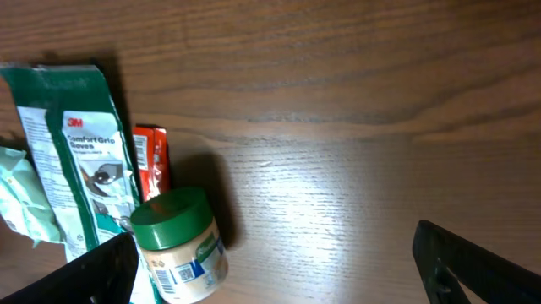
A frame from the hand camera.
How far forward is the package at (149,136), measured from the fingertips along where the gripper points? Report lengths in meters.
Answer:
0.165
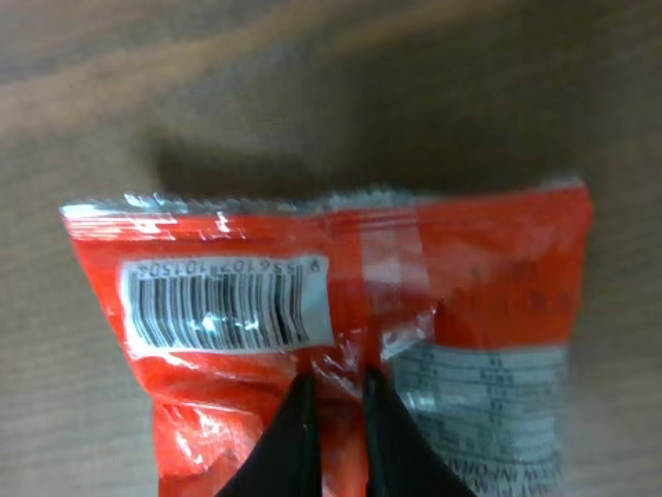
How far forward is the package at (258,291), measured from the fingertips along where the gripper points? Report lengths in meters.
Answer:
0.009
